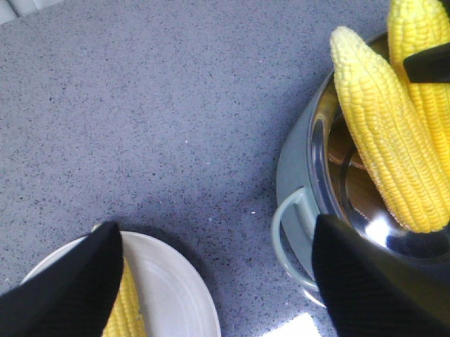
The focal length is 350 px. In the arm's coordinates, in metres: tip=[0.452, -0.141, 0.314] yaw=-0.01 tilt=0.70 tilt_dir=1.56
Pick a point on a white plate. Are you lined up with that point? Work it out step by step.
White plate: pixel (177, 305)
Where the gripper would land if lowered straight down: (213, 261)
Error right in the image: about -0.034 m
Error up in the image: about -0.040 m
Image right, in the arm's axes = (cos(yaw), sin(yaw)) = (cos(-0.01), sin(-0.01)) = (1.000, -0.010)
Image up, in the arm's axes = (-sin(yaw), cos(yaw)) = (0.010, 1.000)
Move = error right * image right + error up * image up = -0.034 * (1.000, -0.010) + (-0.040) * (0.010, 1.000) = (-0.034, -0.040) m
Goal = tip + move = (0.452, -0.141) + (-0.034, -0.040) = (0.418, -0.181) m
Length of the move = sqrt((-0.034)^2 + (-0.040)^2) = 0.052 m
Lined up (within 0.02 m)? 0.052 >= 0.02, so no
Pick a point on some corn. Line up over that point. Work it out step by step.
Corn: pixel (397, 154)
Where the gripper would land if lowered straight down: (213, 261)
Error right in the image: about 0.133 m
Error up in the image: about 0.072 m
Image right, in the arm's axes = (cos(yaw), sin(yaw)) = (cos(-0.01), sin(-0.01)) = (1.000, -0.010)
Image up, in the arm's axes = (-sin(yaw), cos(yaw)) = (0.010, 1.000)
Move = error right * image right + error up * image up = 0.133 * (1.000, -0.010) + 0.072 * (0.010, 1.000) = (0.134, 0.071) m
Goal = tip + move = (0.452, -0.141) + (0.134, 0.071) = (0.586, -0.070) m
Length of the move = sqrt(0.134^2 + 0.071^2) = 0.152 m
Lined up already (within 0.02 m)? 0.152 >= 0.02, so no
